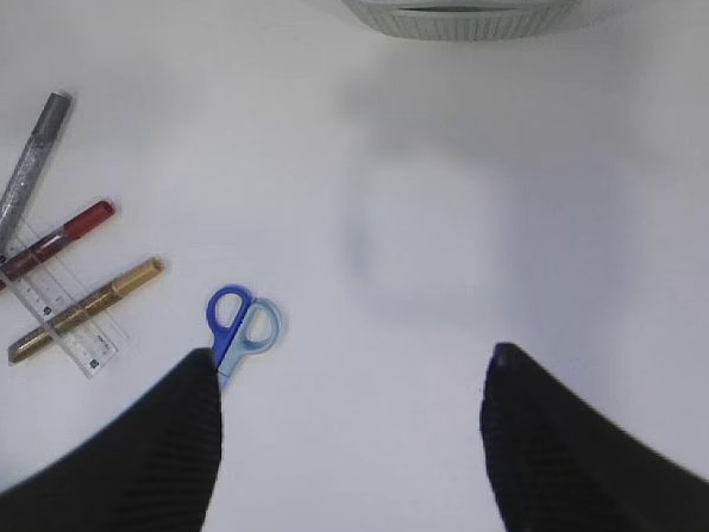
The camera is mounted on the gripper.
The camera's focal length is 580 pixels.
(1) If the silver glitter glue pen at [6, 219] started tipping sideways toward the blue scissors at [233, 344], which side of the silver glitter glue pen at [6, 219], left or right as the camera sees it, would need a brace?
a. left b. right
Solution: b
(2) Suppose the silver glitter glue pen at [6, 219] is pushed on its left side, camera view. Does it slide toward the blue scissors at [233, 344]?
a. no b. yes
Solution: b
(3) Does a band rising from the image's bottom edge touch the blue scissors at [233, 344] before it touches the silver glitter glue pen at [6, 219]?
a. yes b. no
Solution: a
